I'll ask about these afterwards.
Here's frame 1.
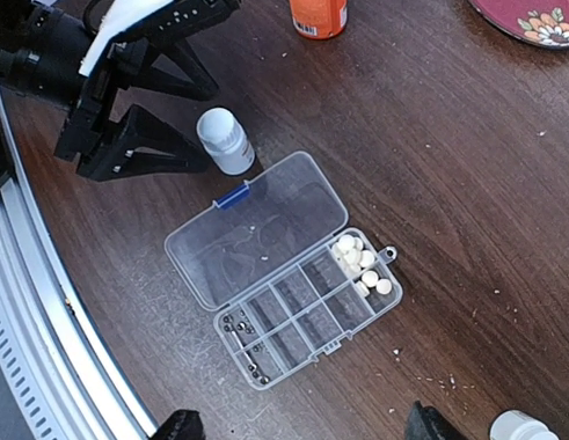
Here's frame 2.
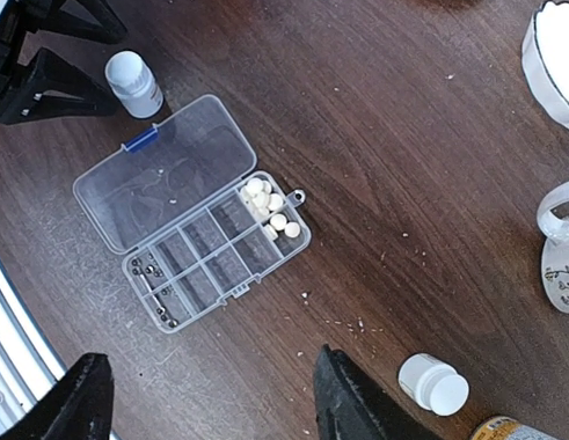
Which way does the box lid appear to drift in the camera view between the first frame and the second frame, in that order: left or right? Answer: left
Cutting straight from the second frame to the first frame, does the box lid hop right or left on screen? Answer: right
